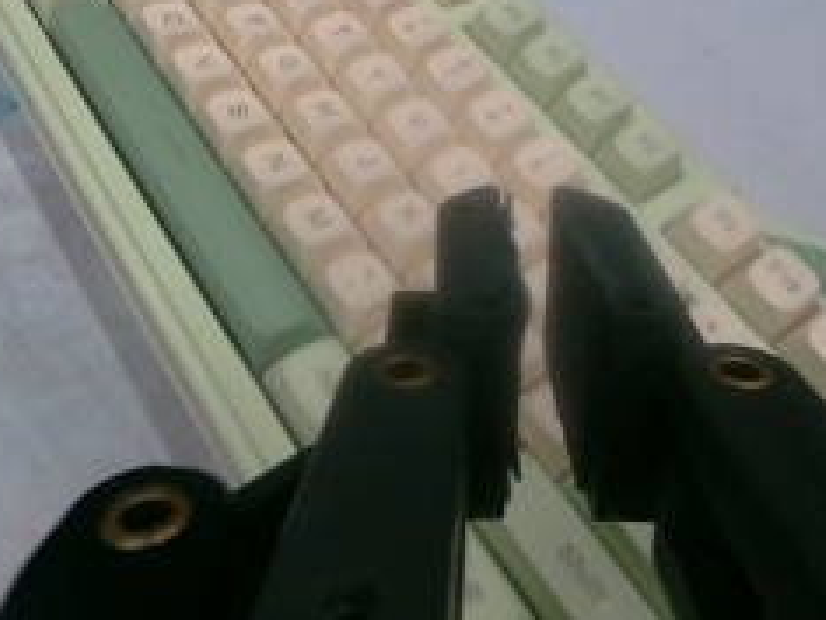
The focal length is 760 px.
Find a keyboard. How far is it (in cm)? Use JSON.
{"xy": [288, 68], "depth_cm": 19.9}
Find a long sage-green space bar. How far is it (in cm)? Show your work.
Pixel: (246, 278)
Edges: (148, 195), (209, 155)
Size in the image = √((209 - 148)² + (195 - 155)²) = 73 px
Actual size ≈ 1.6 cm
Distance from the camera = focal length · actual size / size in the image = 760 · 1.6 / 73 = 16.7 cm
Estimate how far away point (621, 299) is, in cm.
7.8
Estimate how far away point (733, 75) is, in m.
0.29
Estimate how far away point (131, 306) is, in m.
0.18
